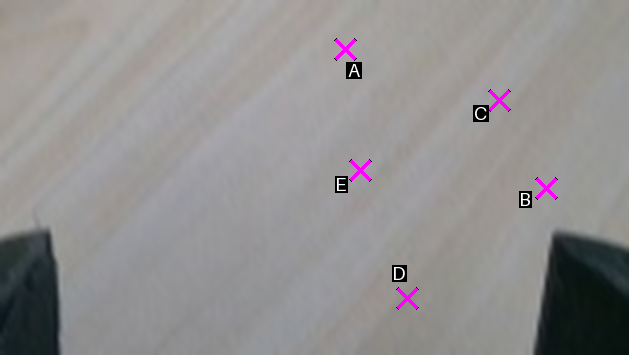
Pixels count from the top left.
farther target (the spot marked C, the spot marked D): spot marked C
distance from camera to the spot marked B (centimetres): 18
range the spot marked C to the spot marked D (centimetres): 6
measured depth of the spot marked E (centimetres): 18
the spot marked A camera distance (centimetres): 20
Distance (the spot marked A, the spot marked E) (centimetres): 4
